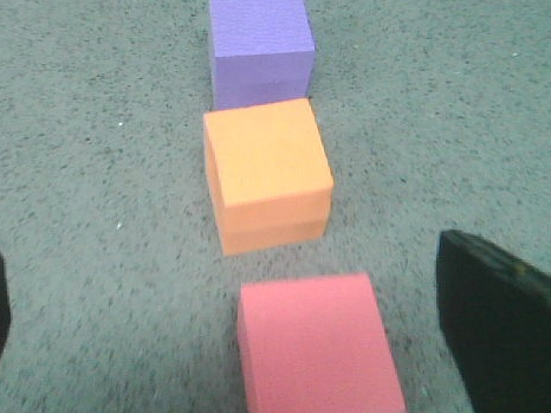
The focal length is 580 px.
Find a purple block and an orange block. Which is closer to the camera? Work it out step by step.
Purple block: pixel (259, 37), depth ≈ 35.6 cm
Orange block: pixel (267, 165), depth ≈ 30.0 cm
Depths: 30.0 < 35.6
Closer to the camera: orange block
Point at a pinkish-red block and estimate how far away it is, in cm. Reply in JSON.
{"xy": [322, 384], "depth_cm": 23.8}
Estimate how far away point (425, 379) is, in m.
0.297
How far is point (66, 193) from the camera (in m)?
0.360
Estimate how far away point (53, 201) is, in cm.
35.7
